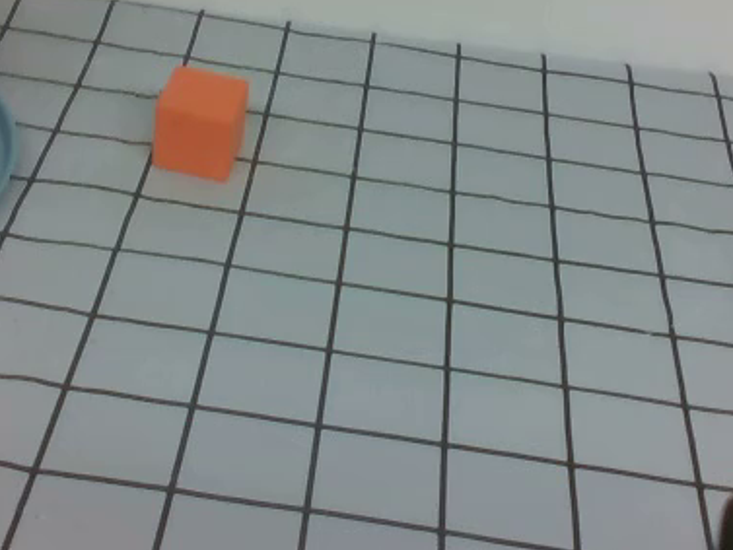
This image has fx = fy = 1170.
**Which sits in front relative to the camera, the spot at (306, 154) or the spot at (296, 335)?**
the spot at (296, 335)

**What distance is there between the spot at (244, 275) and the orange block @ (201, 119)?**
0.081 m

**Camera distance of the spot at (296, 418)?**
0.456 m

**Distance of the orange block @ (201, 119) from the lens?**
0.539 m

**Need the farther of the spot at (345, 63) and the spot at (63, 449) from the camera.**
the spot at (345, 63)

